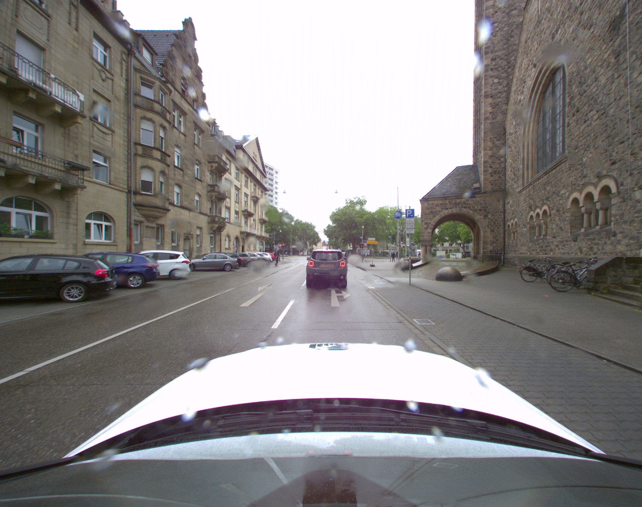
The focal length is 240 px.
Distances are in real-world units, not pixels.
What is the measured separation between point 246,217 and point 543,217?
3967cm

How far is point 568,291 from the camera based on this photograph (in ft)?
27.6

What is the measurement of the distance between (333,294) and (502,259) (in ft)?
66.1

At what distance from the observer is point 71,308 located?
6.97 m

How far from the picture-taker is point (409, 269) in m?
19.2

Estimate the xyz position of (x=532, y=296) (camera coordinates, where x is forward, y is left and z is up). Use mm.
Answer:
(7638, -6574, -1387)

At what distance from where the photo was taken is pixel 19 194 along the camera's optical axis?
10712 mm

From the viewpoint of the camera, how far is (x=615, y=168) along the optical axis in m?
8.37

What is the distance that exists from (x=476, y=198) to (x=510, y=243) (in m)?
4.96

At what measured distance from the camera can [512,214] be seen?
65.1 feet

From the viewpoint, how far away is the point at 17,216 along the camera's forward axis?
12669mm

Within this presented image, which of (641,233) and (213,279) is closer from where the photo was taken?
(641,233)

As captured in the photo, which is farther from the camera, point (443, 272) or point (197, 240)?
point (197, 240)

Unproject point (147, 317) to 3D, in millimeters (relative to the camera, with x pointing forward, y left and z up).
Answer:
(5718, 4245, -1540)

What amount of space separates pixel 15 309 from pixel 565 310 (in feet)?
47.0

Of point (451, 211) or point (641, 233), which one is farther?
point (451, 211)

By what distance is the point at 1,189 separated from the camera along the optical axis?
10077mm

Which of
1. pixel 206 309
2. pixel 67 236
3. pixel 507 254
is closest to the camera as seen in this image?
pixel 206 309

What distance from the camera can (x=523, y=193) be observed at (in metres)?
17.3

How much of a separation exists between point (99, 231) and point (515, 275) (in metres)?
26.0

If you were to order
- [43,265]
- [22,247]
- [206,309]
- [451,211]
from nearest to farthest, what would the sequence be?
[206,309] < [43,265] < [22,247] < [451,211]

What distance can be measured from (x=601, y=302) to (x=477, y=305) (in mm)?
3275

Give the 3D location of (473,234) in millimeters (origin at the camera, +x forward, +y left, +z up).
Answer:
(28122, -17348, 2018)
